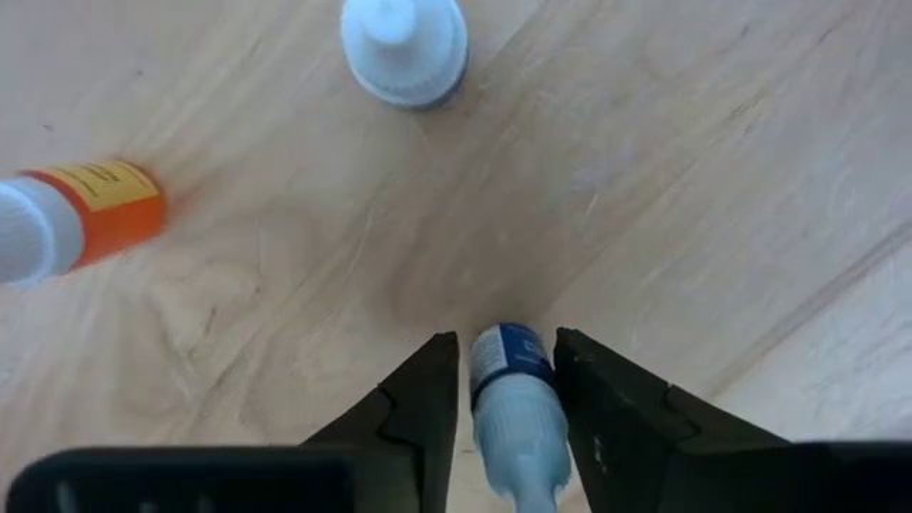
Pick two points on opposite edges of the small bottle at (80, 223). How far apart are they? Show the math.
Real span ≈ 1.9 cm
Opposite edges: (74, 165), (85, 264)
Span in pixels = sqrt((85 - 74)^2 + (264 - 165)^2) = 100 px
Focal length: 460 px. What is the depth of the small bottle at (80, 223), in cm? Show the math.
Distance = focal length * real span / span in pixels = 460 * 1.9 / 100 = 8.7 cm
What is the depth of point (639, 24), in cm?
9.4
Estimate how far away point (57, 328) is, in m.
0.12
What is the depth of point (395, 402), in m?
0.07
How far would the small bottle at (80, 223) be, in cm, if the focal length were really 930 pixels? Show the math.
Distance = focal length * real span / span in pixels = 930 * 1.9 / 100 = 17.7 cm
